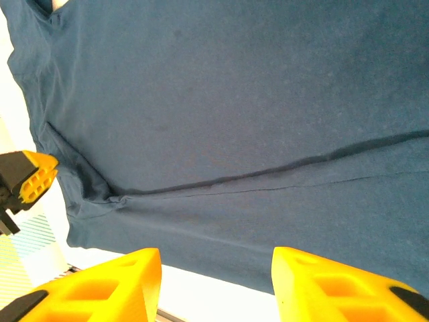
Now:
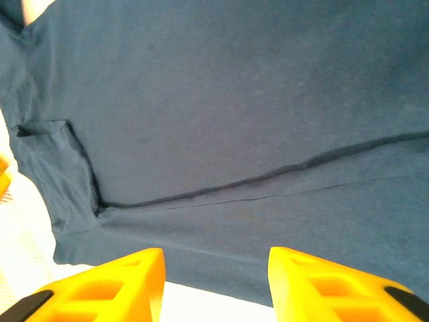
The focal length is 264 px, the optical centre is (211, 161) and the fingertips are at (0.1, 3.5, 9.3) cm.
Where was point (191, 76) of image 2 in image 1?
[217, 64]
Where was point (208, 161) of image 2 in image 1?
[230, 150]
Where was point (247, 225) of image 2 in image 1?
[264, 215]
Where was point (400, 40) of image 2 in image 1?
out of view
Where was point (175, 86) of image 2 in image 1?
[200, 73]
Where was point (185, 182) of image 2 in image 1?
[204, 170]
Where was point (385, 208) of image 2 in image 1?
[410, 202]
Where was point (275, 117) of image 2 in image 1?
[301, 107]
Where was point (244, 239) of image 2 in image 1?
[260, 229]
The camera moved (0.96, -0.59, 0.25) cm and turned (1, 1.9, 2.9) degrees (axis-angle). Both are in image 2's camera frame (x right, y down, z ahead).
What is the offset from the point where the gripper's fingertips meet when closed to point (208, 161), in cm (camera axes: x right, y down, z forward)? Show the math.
Same point in image 1: (230, 150)
Lens distortion: small, but the point shifts too little to triangulate reliably
Depth by eye ≈ 21.2 cm
Right of the camera = (x - centre x) * depth / focal length = (208 - 211) * 21.2 / 264 = -0.2 cm
Down from the camera = (y - centre y) * depth / focal length = (161 - 161) * 21.2 / 264 = 0.0 cm
Offset = (right, down, depth) - fingertips = (-0.2, 0.0, 21.2) - (0.1, 3.5, 9.3) = (-0.3, -3.5, 11.9) cm
Would closing now pinch that exact spot? no
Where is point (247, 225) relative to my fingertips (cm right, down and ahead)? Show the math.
Same point in image 1: (264, 215)
Lens distortion: small
Without the rotation = (264, 215) rotated by (-1, -1.9, -2.9) degrees = (258, 217)
Parallax in x = 258 - 247 = 11 px
Pixels from centre = 258 - 211 = 47 px
Depth = (focal length * move right - pixels from centre * move ahead) / parallax = (264 * 0.96 - 47 * 0.25) / 11 = (253.44 - 11.75) / 11 = 241.69 / 11 = 22.0 cm
Right of the camera = (x - centre x) * depth / focal length = (247 - 211) * 22.0 / 264 = 3.0 cm
Down from the camera = (y - centre y) * depth / focal length = (225 - 161) * 22.0 / 264 = 5.3 cm
Offset = (right, down, depth) - fingertips = (3.0, 5.3, 22.0) - (0.1, 3.5, 9.3) = (2.9, 1.8, 12.7) cm
Would closing now pinch that exact spot? no
